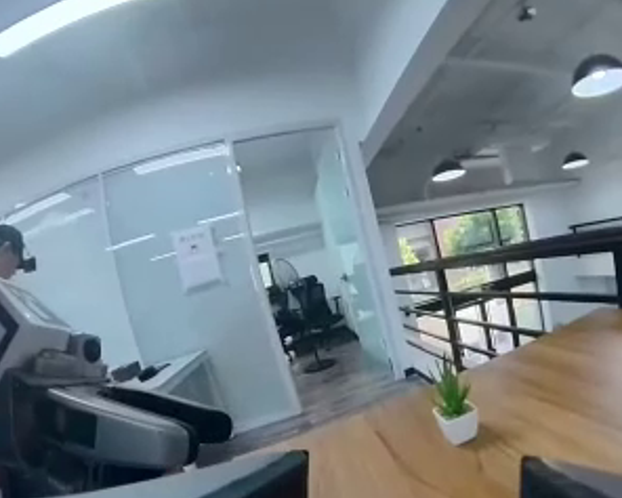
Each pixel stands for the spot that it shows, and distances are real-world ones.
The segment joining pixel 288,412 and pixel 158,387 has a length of 1.2 m.
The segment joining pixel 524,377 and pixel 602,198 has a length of 6.5 m.
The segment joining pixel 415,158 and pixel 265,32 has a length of 3.2 m.
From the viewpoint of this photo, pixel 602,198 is 4.4 m away.
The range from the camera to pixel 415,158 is 5.0 m.
